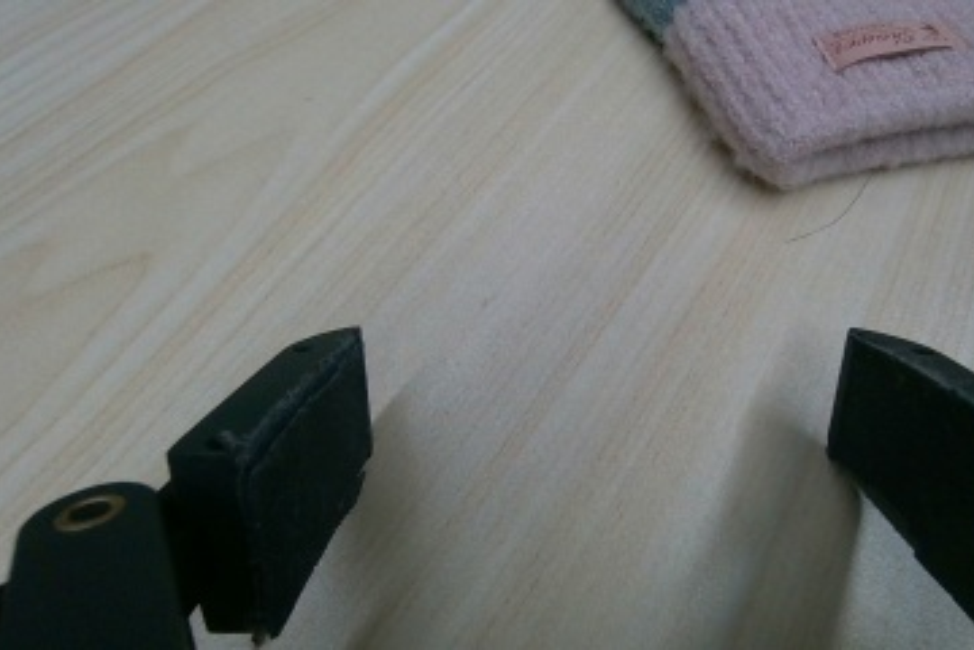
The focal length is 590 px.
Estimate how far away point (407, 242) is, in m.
0.124
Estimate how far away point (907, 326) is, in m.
0.115
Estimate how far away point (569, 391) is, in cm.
10.9
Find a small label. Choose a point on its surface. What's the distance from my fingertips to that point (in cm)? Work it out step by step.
Where the fingertips would meet: pixel (599, 364), depth ≈ 11.4 cm
Small label: pixel (886, 39), depth ≈ 12.8 cm
Forward = object depth − fingertip depth = 12.8 − 11.4 = 1.4 cm
Right of the fingertips ≈ 6.4 cm
Down from the fingertips ≈ -7.0 cm
Distance = √(forward² + right² + down²) = √(1.4² + 6.4² + (-7.0)²) = 9.6 cm
